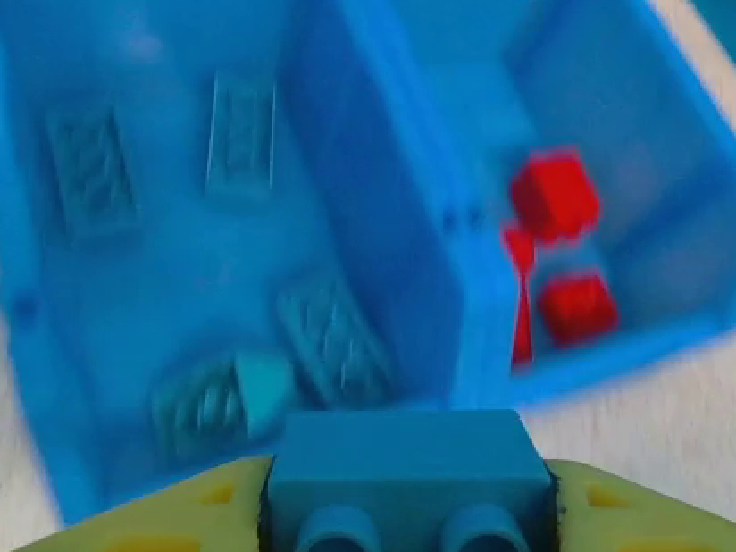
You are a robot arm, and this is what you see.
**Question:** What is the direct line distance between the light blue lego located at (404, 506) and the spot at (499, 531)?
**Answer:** 0.011 meters

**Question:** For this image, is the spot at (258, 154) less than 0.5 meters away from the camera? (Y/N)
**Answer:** Y

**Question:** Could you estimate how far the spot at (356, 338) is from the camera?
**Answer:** 0.323 meters

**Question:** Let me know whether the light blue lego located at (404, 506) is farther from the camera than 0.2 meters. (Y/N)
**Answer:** N

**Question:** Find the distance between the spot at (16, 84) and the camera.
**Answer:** 0.281 meters

